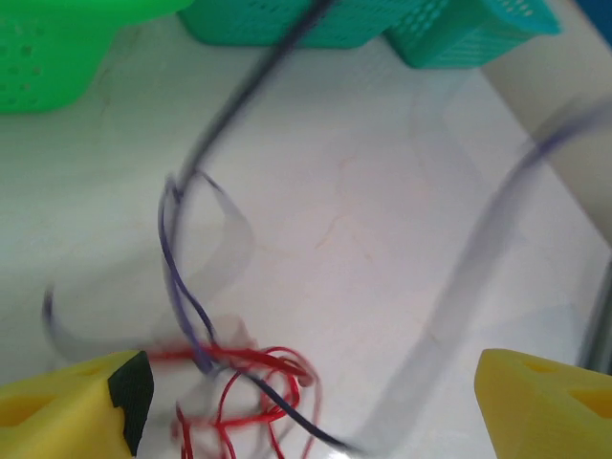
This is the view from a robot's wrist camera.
Prompt: Which half of the picture would contain the part of the green basket located at <54, 40>, right or left, after a flip that keeps the top and bottom edges where they are?
Response: right

Prompt: If the camera had to dodge the green basket located at <54, 40>, which way should it dodge, left or right?
Response: right

Prompt: Taking min over x of the image's centre point and the teal basket located at <443, 33>, which would be picked, the object or the centre?
Response: the centre

